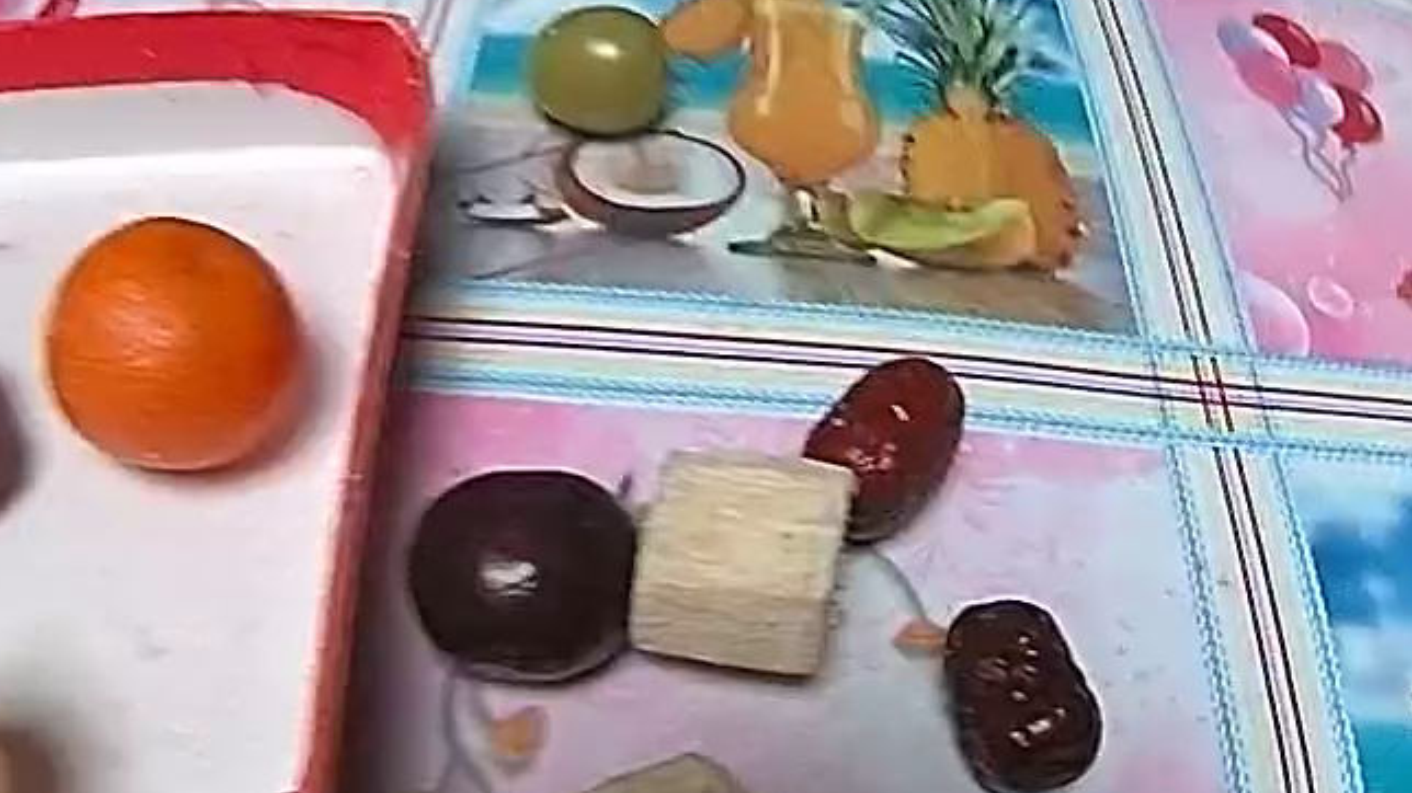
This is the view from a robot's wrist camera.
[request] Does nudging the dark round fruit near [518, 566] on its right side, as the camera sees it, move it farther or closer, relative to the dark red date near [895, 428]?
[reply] farther
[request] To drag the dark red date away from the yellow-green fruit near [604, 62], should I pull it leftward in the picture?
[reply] no
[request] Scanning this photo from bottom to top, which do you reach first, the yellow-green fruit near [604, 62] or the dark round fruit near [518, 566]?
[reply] the dark round fruit
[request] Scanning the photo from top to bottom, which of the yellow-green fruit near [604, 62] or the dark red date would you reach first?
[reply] the yellow-green fruit
